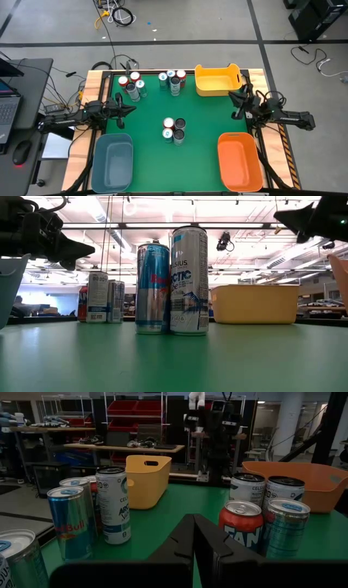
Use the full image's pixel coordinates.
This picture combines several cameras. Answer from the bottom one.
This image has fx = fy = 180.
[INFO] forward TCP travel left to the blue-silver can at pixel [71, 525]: 0.150m
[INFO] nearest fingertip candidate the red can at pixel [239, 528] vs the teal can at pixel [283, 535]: The red can
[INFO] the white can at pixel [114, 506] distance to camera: 0.337m
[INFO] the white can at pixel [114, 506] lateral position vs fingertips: 0.126m to the left
